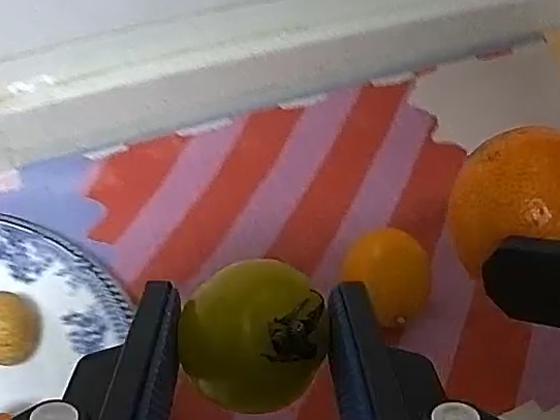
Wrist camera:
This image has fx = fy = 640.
Input: If the gripper always grabs whichever remaining object is closest to the camera, would it grab the small tan round fruit at pixel <4, 324> earlier than the green tomato at pixel <251, 329>?
A: yes B: no
Output: B
Input: Splitting the image down the middle and listing items per half, on which half's list, left or right, does the small tan round fruit at pixel <4, 324> appear?
A: left B: right
Output: A
Input: Suppose the green tomato at pixel <251, 329> is pushed on its left side, camera view. Does it slide toward the small tan round fruit at pixel <4, 324>?
A: no B: yes
Output: A
